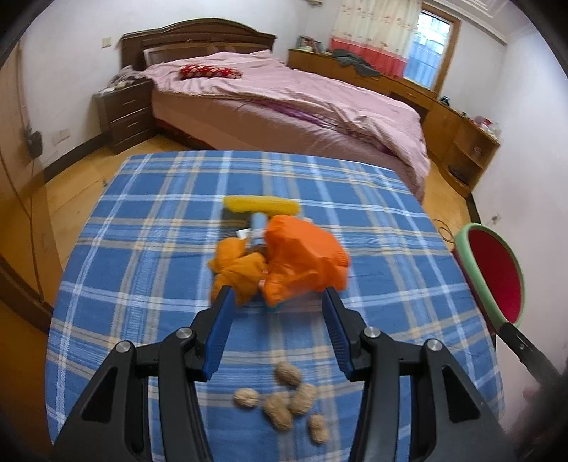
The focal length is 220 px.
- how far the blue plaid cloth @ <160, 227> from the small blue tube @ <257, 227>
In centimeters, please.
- 12.3 centimeters or so.
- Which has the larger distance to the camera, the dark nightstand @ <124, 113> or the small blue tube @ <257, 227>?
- The dark nightstand is deeper.
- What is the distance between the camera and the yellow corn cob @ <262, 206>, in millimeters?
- Close to 230 millimeters.
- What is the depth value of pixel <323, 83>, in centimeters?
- 149.4 centimeters or so.
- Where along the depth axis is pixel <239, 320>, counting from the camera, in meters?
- 0.180 meters.
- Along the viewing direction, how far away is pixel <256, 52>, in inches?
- The camera is 76.5 inches from pixel <256, 52>.
